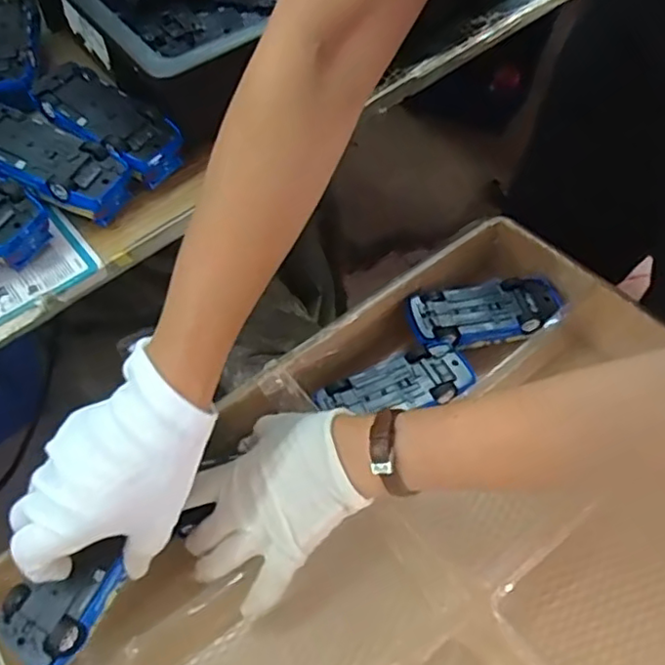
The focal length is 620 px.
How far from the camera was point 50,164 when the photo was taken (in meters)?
0.432

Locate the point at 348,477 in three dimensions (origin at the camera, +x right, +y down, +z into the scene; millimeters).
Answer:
(9, 93, 408)

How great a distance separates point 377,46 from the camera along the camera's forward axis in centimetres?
32.1

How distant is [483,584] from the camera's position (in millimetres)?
468

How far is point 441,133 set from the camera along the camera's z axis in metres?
1.497

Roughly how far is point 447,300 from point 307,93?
11.13 inches

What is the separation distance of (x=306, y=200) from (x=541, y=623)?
1.129 feet

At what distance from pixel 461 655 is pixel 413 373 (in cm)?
20.4

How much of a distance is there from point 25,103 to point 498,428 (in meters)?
0.460

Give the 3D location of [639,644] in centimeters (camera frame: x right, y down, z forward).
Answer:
(20.6, 21.1, 45.5)

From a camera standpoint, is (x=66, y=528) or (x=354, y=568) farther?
(x=354, y=568)

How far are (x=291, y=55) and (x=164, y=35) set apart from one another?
202 mm

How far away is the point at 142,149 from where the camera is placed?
450 millimetres

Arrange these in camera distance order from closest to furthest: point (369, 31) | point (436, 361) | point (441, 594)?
point (369, 31) → point (441, 594) → point (436, 361)

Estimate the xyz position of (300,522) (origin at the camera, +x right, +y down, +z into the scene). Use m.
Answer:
(-0.022, 0.124, 0.408)

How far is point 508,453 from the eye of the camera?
33.6 cm

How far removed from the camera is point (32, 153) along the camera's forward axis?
43.3 centimetres

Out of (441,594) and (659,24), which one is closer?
(441,594)

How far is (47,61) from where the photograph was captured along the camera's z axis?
0.540 meters

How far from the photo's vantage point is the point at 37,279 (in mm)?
424

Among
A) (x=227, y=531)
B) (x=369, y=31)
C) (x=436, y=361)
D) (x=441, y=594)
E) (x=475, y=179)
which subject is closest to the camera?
(x=369, y=31)

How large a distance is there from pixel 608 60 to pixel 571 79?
1.24 inches

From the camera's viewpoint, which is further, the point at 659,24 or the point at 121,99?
the point at 659,24
